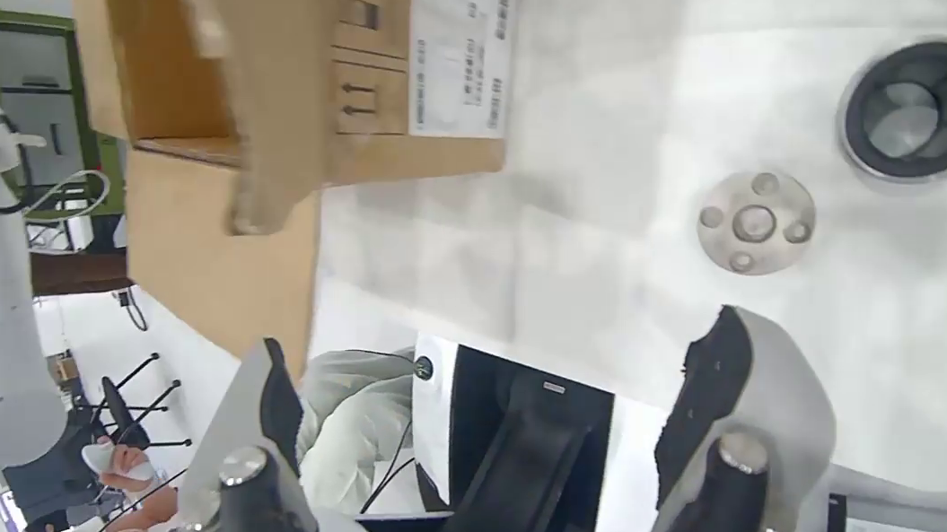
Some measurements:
If the camera pans steadily, which direction, right or left, makes the round metal flange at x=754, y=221 drop out of view soonest?
Answer: Left
Sharing only one half of the picture, right or left, which half would mostly leave out the round metal flange?
Answer: Left
